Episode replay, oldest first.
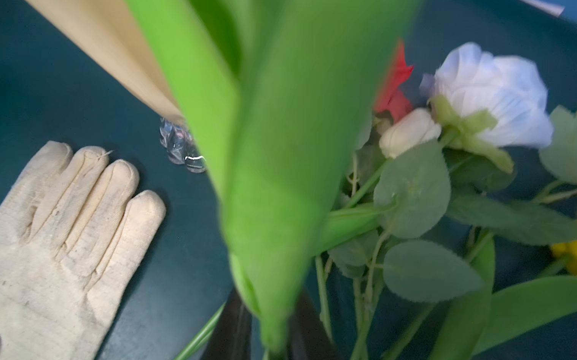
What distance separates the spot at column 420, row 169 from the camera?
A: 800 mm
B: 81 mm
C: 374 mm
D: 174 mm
D
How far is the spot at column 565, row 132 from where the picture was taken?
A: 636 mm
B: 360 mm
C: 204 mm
C
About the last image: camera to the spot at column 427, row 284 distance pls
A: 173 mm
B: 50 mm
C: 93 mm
A
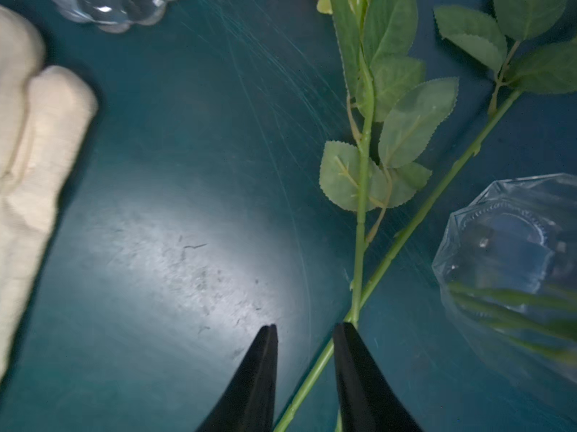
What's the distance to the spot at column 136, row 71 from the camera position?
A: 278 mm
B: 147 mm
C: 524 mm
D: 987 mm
B
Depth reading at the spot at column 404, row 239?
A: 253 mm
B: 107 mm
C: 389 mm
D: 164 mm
D
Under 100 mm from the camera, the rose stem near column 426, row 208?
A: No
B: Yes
A
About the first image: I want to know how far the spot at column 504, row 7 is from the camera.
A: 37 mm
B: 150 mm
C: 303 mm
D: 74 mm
C
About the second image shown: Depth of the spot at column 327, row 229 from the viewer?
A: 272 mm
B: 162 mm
B
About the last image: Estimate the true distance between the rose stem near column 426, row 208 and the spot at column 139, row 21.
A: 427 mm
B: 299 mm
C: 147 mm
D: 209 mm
D
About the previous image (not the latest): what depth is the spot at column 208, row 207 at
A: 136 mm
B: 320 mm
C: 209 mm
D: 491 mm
C
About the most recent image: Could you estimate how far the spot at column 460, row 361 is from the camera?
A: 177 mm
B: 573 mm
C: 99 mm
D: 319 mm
A
